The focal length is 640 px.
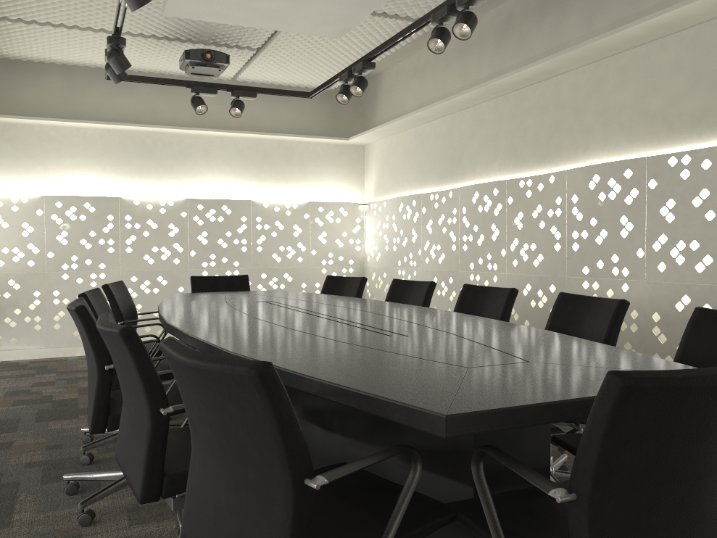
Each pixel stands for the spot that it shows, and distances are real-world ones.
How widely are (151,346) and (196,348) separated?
1.74 m

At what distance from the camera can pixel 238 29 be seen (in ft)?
14.9

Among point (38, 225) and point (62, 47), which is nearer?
point (62, 47)

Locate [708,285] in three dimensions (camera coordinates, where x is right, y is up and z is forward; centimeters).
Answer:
(165, -8, 303)

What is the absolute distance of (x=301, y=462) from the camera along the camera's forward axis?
110 centimetres

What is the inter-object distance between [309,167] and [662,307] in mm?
4035

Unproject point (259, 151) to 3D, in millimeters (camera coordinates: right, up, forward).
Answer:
(-976, 1157, 6321)

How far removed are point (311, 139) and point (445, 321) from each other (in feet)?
13.9

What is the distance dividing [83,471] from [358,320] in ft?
4.45

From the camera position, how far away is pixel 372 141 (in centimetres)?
649

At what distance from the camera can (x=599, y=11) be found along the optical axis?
3747 millimetres

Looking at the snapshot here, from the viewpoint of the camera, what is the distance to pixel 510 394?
1.24 meters

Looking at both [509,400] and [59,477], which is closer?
[509,400]

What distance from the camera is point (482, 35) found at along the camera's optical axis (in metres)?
4.81

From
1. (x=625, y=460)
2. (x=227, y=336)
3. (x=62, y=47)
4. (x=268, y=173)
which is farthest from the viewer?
(x=268, y=173)

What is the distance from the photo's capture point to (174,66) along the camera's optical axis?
17.9 ft

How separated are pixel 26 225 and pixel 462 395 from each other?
5290mm

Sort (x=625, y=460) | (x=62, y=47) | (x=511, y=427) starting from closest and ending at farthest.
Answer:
(x=625, y=460) < (x=511, y=427) < (x=62, y=47)

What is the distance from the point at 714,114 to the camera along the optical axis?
3.09m

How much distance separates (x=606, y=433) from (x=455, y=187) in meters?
4.32

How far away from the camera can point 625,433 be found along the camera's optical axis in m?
0.98

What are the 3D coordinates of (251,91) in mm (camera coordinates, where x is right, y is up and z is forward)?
(-759, 1262, 4581)

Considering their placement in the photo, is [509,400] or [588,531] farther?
[509,400]
